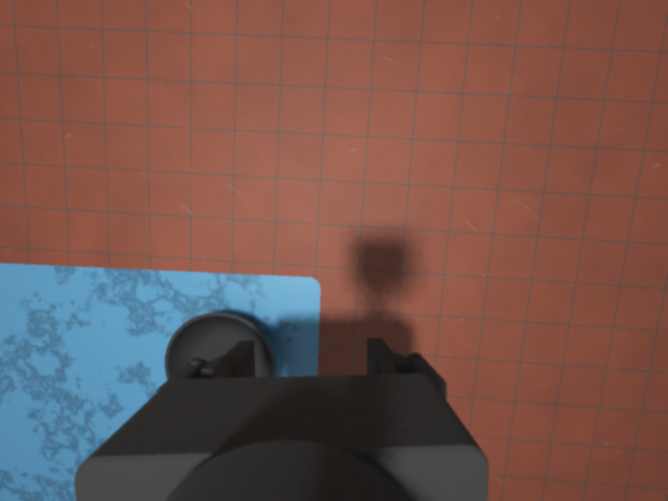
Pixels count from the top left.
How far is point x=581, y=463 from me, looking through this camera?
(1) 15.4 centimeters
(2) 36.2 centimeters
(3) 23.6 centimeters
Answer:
3
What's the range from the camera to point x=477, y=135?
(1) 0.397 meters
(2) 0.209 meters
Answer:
2
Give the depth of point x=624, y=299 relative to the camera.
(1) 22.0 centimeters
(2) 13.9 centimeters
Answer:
1
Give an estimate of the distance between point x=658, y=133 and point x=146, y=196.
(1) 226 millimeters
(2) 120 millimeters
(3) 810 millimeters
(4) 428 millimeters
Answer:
4
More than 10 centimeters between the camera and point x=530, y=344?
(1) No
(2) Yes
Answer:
2
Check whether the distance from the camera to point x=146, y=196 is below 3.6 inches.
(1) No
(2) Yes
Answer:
1
